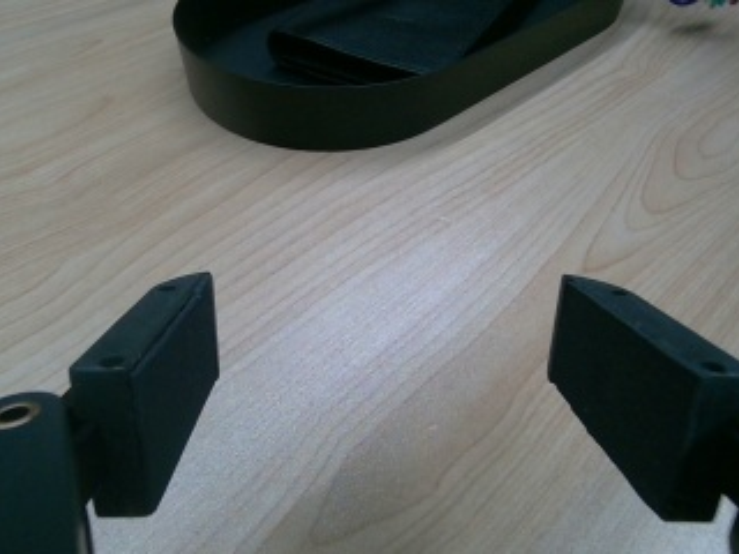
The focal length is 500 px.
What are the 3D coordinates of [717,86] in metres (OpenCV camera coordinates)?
(0.178, -0.098, 0.267)

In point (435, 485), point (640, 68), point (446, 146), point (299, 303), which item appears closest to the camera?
point (435, 485)

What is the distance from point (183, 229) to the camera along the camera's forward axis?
7.43 inches

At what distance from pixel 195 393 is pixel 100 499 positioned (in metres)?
0.02

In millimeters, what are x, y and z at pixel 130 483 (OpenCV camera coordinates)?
(-34, 29, 68)

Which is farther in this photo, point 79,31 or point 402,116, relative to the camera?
point 79,31

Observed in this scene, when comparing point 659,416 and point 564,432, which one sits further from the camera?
point 564,432

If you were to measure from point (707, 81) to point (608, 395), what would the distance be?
26.0 centimetres

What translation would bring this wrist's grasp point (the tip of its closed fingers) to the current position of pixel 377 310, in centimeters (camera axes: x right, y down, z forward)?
(0.0, 0.4, 5.5)

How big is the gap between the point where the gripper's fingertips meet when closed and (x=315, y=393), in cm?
4.8

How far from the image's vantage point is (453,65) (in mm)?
218

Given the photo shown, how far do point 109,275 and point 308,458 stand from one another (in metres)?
0.10

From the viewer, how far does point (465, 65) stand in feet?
0.73

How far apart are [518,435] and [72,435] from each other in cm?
11.8

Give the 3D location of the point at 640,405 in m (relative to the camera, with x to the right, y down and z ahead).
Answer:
(0.041, 0.019, 0.078)

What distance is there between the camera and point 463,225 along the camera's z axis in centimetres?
19.6

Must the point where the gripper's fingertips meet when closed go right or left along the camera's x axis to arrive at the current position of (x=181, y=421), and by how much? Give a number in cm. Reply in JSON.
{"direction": "left", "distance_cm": 3.3}

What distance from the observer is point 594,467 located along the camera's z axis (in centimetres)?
14.0

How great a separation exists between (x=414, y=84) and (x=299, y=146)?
0.06 m

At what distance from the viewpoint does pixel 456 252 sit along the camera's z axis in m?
0.19

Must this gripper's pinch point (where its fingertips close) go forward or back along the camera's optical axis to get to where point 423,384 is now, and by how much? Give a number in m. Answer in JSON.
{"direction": "forward", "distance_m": 0.039}

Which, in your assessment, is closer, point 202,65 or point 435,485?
point 435,485

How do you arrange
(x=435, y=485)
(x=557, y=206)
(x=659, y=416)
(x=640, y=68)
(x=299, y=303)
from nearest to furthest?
(x=659, y=416) → (x=435, y=485) → (x=299, y=303) → (x=557, y=206) → (x=640, y=68)

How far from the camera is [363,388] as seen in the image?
0.15 meters

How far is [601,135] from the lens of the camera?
23.7cm

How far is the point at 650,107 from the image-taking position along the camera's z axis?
0.25 metres

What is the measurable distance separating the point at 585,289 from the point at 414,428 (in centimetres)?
7.1
